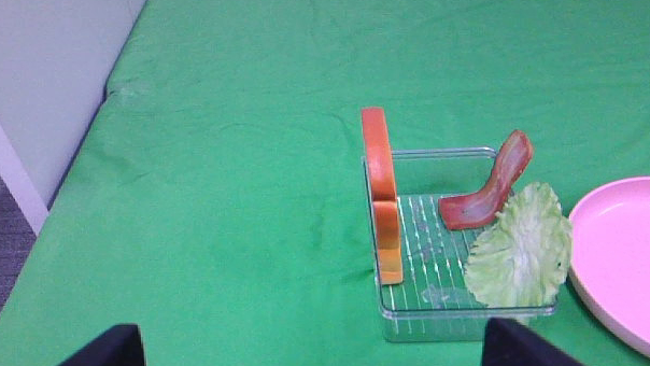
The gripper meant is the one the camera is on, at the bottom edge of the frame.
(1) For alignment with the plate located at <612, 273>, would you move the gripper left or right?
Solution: right
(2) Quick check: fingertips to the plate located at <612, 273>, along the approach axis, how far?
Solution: around 12.4in
